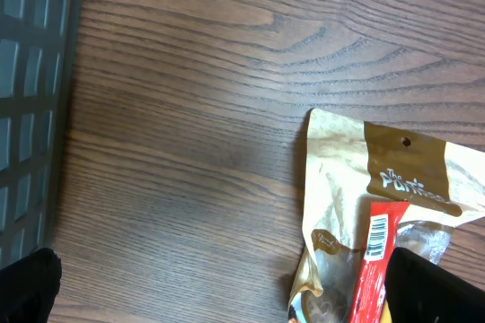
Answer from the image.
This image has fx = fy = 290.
I need to move sideways to line up with the grey basket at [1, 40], and the move is 95 mm to the left.
Centering the tool tip on the white barcode calls for a sideways translation of 110 mm to the right.
Relative to the end effector, the tan snack pouch falls on the right.
The gripper's remaining advance to be level with the grey basket is 68 mm.
